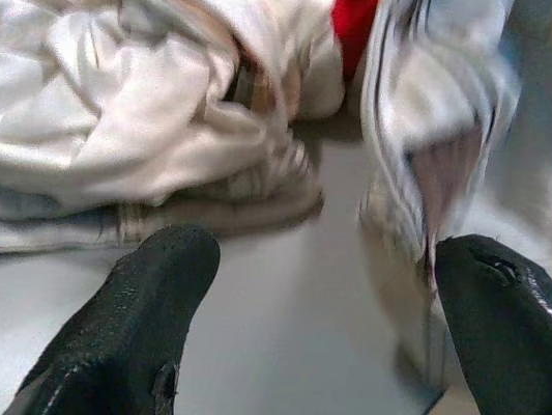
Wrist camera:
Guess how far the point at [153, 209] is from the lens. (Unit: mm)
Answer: about 262 millimetres
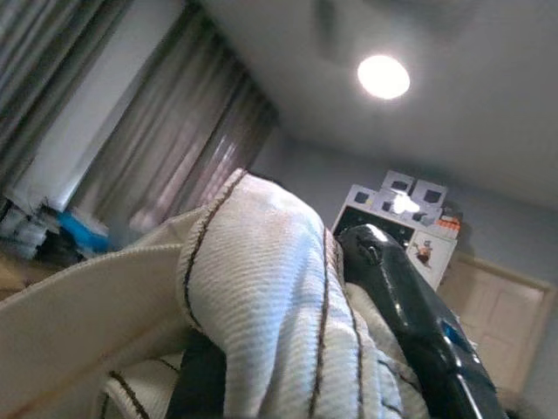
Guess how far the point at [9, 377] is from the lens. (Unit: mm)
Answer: about 88 millimetres
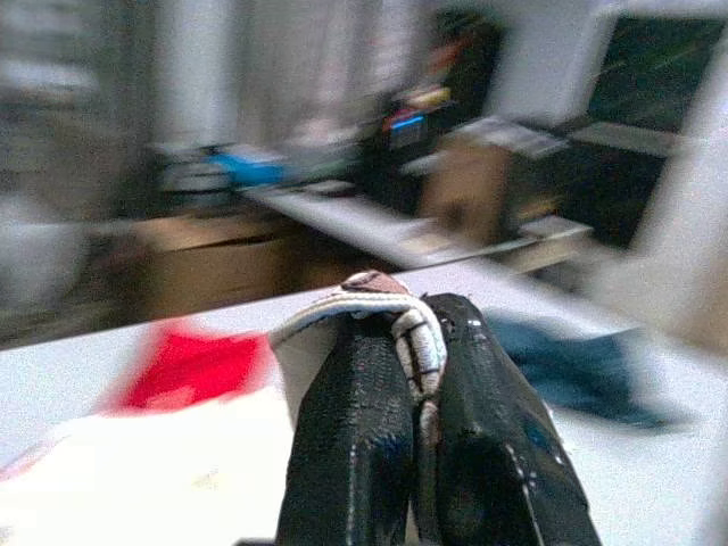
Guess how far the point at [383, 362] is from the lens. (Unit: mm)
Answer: about 66 millimetres
